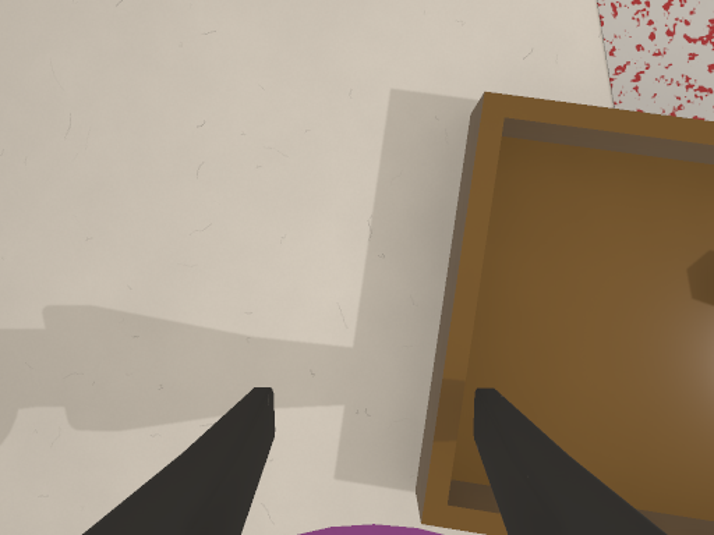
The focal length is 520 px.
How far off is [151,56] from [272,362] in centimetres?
11.0

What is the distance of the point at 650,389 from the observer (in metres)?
0.164

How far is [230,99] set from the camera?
0.564 feet

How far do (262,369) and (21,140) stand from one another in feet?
0.369

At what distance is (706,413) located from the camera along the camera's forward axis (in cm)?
16.3

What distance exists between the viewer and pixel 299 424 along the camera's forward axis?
0.563 feet

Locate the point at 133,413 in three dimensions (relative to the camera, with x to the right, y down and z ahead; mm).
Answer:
(-75, 49, 174)

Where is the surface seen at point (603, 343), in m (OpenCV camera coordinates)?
(0.078, 0.024, 0.164)

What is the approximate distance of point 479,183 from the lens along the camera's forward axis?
14.6 cm

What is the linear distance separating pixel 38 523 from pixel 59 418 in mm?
36

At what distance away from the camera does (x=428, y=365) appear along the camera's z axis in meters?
0.170

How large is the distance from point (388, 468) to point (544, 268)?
83mm

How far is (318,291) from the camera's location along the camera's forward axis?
17.1 centimetres

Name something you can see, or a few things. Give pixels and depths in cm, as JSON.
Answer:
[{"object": "tray", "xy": [580, 307], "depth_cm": 16.4}]

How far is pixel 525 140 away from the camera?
0.165 metres
